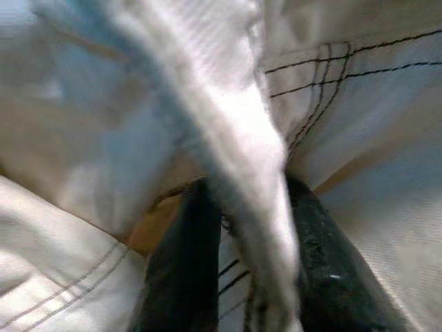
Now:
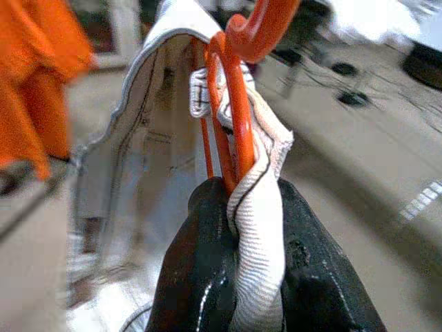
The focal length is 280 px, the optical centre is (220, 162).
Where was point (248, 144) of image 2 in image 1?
moved
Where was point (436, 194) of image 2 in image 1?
out of view
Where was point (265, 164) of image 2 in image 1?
moved
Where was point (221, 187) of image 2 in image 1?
on the gripper
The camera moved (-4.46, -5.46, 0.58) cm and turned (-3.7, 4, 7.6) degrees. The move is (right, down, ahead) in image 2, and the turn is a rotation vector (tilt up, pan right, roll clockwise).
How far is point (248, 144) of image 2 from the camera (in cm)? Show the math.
Same point in image 1: it moved, so can't triangulate
Estimated depth ≈ 6.5 cm
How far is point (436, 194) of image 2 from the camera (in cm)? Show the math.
Same point in image 1: out of view, so can't triangulate
Estimated depth ≈ 114.0 cm
